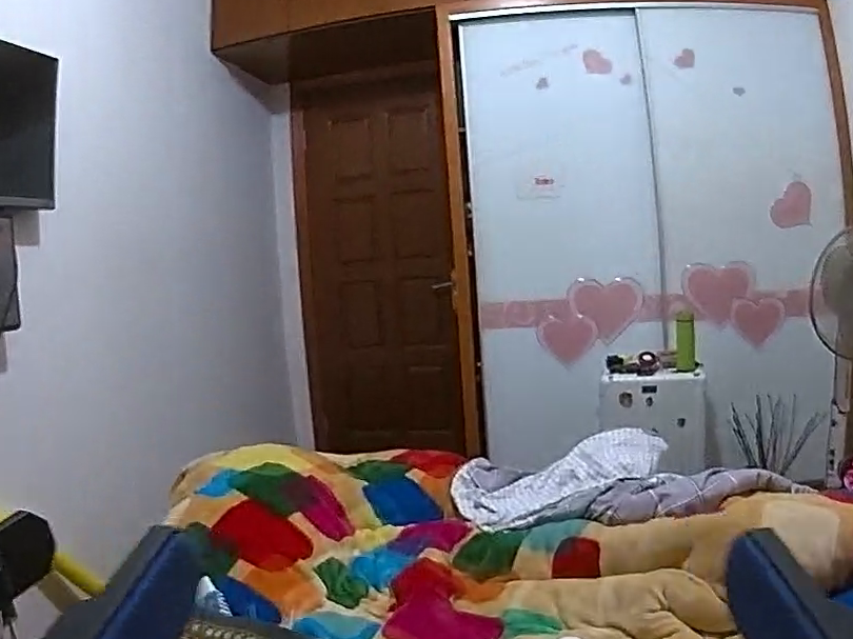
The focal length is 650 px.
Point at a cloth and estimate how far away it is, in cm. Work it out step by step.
Position in the image: (496, 498)
Endpoints: (452, 504), (659, 459)
Apparent size = √((659 − 452)² + (504 − 459)²) = 212 px
Actual size ≈ 45.6 cm
Depth = focal length × actual size / apparent size = 650 × 45.6 / 212 = 139.8 cm
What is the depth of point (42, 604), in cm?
145.6
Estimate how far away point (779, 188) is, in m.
2.220
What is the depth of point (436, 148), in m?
3.060
